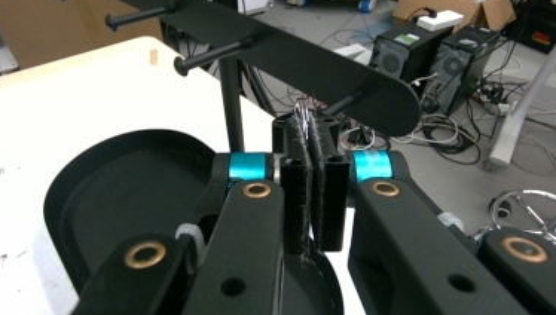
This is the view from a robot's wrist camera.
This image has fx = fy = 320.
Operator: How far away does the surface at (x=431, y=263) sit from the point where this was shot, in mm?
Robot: That's 54 millimetres.
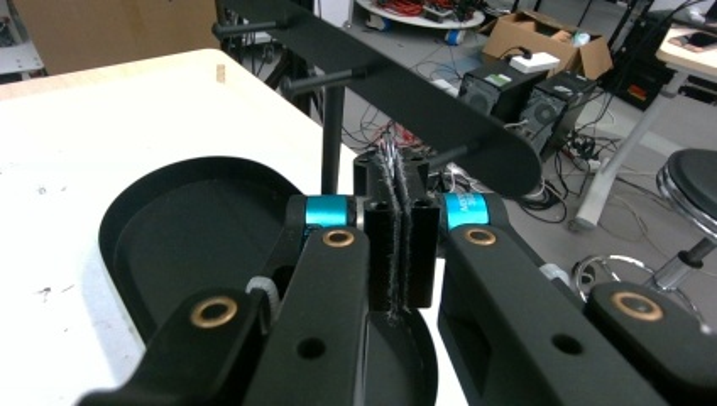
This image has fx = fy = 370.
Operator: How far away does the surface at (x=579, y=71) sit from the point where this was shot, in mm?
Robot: That's 1965 millimetres.
